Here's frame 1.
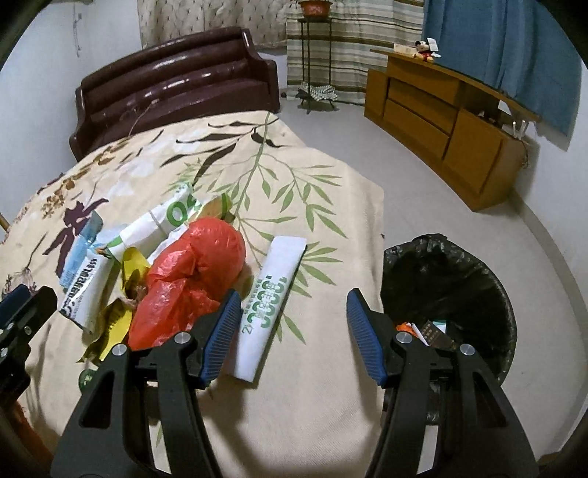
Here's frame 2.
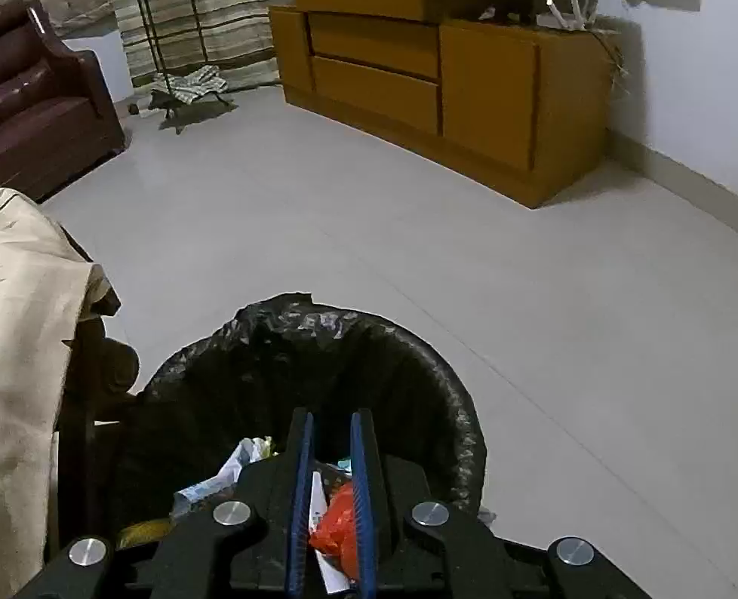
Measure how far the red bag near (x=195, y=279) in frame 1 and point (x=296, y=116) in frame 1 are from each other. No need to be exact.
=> Best guess: 82 inches.
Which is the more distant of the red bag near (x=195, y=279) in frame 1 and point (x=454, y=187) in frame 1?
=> Farther: point (x=454, y=187) in frame 1
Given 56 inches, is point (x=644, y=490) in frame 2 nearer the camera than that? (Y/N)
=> Y
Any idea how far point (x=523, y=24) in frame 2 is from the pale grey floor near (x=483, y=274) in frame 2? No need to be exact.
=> Approximately 27 inches.
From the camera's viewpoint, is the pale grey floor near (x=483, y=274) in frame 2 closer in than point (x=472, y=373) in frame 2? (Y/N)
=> N
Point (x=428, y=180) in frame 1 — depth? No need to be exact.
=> Approximately 47 inches.
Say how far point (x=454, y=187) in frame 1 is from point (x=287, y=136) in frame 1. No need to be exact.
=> About 49 inches apart.
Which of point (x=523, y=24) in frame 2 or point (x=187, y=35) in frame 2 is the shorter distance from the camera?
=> It looks like point (x=523, y=24) in frame 2 is nearer.
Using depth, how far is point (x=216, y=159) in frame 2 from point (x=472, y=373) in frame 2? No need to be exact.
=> Best guess: 52 inches.
